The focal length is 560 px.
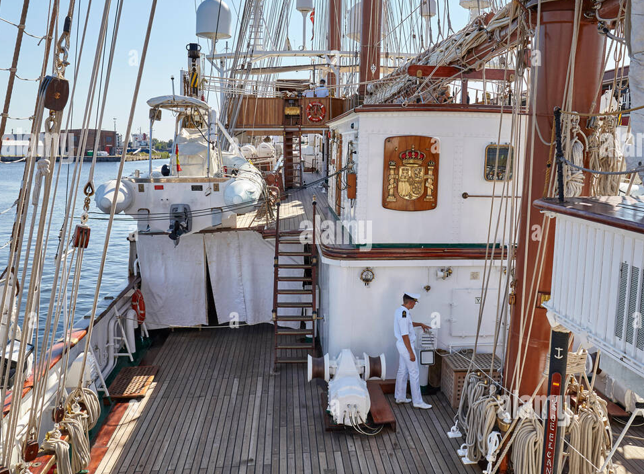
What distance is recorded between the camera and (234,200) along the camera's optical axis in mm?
10315

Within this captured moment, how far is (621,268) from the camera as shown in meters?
3.14

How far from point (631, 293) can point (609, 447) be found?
3.28 meters

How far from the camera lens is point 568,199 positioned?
4.24 m

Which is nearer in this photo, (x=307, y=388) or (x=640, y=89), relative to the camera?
(x=640, y=89)

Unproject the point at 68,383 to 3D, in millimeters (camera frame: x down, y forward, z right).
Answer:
(1801, 6873, -3116)

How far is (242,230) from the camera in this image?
1080cm

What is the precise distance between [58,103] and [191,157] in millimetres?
8643

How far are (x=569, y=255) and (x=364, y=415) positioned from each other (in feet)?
11.1

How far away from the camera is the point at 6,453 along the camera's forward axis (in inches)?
158

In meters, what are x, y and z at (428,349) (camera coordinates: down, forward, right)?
(1.48, 7.27, 1.40)

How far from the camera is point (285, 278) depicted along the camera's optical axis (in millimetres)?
9292

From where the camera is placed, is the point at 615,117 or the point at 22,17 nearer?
the point at 22,17

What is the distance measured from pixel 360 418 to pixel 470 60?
4672mm

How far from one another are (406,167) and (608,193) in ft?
9.22

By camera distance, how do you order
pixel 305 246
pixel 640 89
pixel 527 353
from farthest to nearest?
pixel 305 246 > pixel 527 353 > pixel 640 89

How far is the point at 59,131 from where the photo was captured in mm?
4190

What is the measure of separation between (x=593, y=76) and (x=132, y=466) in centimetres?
592

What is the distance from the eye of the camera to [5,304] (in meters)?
3.96

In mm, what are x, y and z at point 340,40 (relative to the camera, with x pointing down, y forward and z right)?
(-6580, 19110, 640)

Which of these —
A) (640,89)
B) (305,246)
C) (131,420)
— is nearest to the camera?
(640,89)

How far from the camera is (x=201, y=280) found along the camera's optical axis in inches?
428

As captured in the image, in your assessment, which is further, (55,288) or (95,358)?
(95,358)
